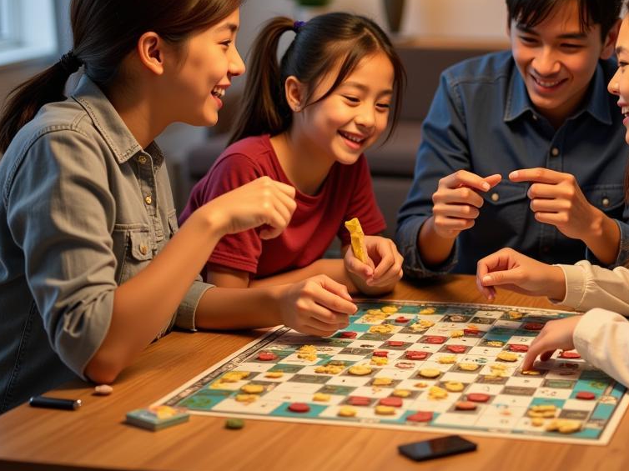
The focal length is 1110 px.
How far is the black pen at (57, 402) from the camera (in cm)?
129.2
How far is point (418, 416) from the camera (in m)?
1.245
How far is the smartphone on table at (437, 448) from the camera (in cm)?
114.6
